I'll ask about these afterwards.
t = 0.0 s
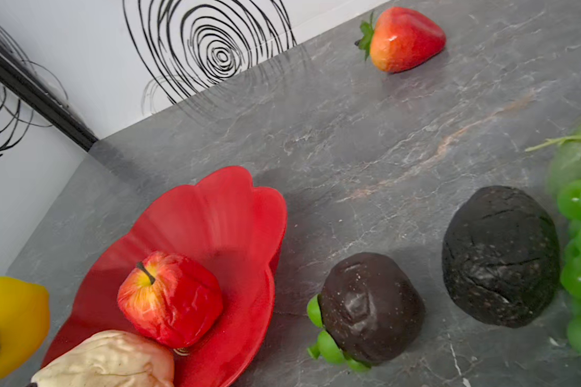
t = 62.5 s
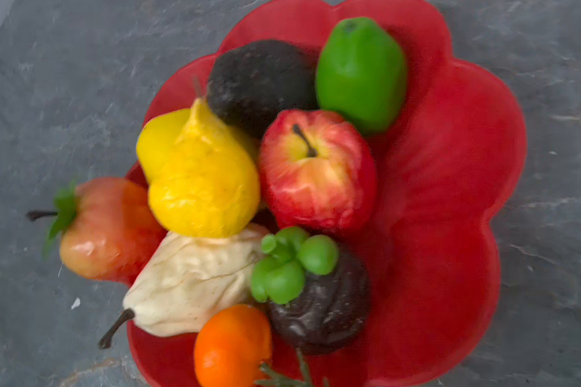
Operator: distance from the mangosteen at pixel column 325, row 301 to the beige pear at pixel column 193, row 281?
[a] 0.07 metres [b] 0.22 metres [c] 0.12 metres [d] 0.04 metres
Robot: a
